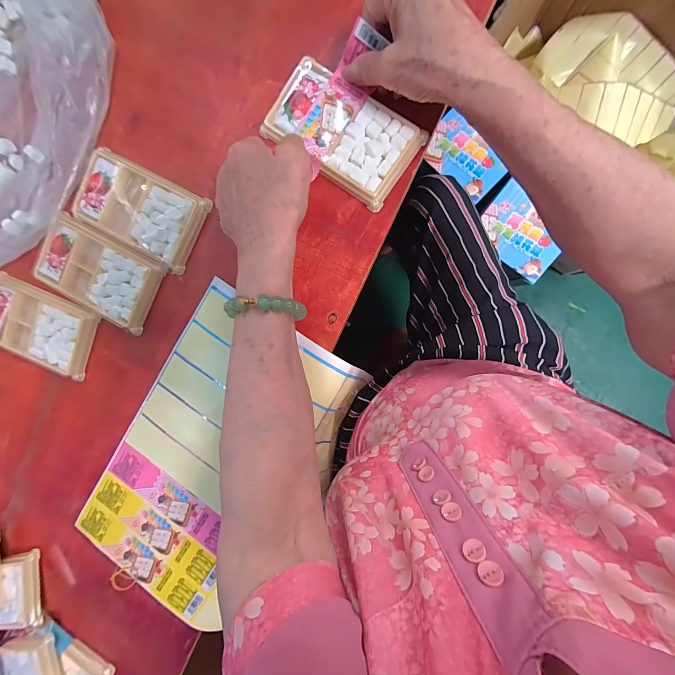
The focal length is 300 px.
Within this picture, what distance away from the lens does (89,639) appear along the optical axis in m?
0.365

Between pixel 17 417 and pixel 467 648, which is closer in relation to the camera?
pixel 467 648

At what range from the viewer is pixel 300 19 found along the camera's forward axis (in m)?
0.286

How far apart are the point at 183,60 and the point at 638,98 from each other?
88.3cm

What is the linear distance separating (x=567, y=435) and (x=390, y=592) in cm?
15.4

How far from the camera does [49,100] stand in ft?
1.009

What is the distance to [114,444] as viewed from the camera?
33.9 cm

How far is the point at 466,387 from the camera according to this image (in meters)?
0.279

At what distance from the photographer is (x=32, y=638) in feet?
1.141

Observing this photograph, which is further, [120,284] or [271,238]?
[120,284]

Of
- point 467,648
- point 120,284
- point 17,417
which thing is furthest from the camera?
point 17,417

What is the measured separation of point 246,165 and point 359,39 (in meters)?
0.142

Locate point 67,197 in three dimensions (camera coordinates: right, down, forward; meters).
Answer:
(-0.282, -0.146, 0.317)

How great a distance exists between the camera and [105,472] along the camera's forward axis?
1.126ft

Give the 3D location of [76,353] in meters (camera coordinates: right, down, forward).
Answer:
(-0.286, 0.017, 0.332)

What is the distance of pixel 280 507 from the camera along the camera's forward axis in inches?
7.59

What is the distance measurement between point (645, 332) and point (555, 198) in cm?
12.4

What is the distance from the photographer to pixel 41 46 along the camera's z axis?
30.2 centimetres

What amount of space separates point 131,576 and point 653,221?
1.861 ft

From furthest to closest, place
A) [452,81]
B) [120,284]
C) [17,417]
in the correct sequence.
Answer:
[17,417] > [120,284] > [452,81]

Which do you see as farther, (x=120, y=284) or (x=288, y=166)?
(x=120, y=284)

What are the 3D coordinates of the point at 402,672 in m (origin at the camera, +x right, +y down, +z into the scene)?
(0.032, 0.163, 0.148)

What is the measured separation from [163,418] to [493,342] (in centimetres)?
42.0
